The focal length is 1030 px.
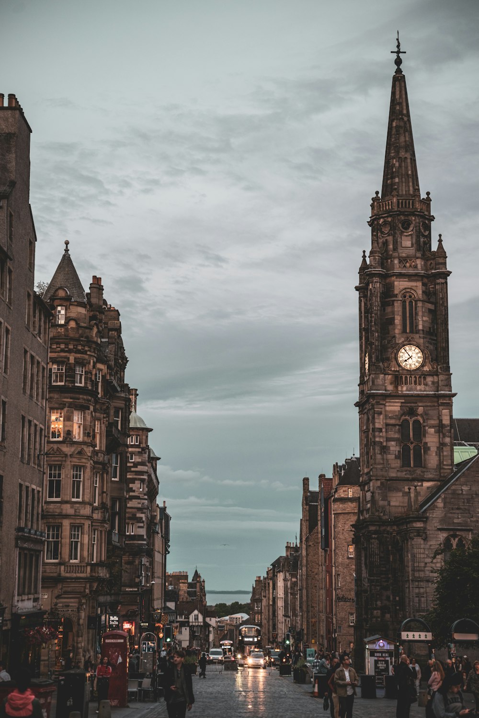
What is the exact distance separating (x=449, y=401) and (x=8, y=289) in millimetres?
40933

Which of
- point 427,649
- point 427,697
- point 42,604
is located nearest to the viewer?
point 427,697

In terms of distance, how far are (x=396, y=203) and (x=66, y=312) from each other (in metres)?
29.4

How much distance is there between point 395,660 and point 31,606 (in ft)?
89.6

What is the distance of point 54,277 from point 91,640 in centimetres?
2113

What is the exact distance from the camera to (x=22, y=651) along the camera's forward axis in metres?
41.2

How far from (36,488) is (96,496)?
12552mm

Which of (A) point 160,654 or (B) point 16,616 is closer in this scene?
(B) point 16,616

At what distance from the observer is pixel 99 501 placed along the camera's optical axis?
59.4 metres

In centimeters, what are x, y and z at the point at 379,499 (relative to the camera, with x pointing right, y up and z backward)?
(993, -993, -7281)

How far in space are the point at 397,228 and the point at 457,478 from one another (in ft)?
64.6

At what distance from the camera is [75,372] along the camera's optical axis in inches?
2288

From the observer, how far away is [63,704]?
25953 mm

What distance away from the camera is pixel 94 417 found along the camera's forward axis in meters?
58.9

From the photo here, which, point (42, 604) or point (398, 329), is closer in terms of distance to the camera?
point (42, 604)

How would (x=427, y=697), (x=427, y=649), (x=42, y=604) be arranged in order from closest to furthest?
(x=427, y=697)
(x=42, y=604)
(x=427, y=649)

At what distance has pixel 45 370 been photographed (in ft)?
160

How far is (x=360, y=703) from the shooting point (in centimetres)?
3991

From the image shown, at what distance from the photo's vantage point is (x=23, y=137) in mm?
44094

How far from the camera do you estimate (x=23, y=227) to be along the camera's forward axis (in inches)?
1720

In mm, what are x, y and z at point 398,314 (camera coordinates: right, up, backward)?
(11546, 3212, -74500)

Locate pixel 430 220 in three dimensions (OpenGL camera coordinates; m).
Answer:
(14.42, 10.45, -77.44)

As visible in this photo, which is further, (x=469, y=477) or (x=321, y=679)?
(x=469, y=477)
